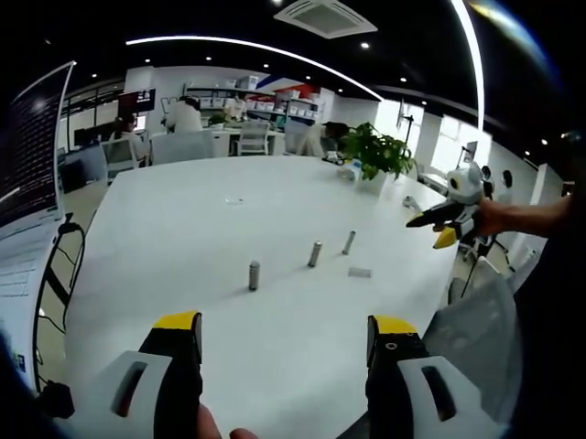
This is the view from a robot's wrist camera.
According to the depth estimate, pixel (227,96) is 4.50 metres from the camera.
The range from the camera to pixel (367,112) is 5.46 metres.
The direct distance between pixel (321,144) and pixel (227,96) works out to 4.66 metres.
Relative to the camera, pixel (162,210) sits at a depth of 0.47 metres.
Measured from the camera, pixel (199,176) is 0.74 metres away.
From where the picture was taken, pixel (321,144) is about 1.67 metres away.
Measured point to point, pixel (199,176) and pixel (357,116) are 6.94 metres apart.
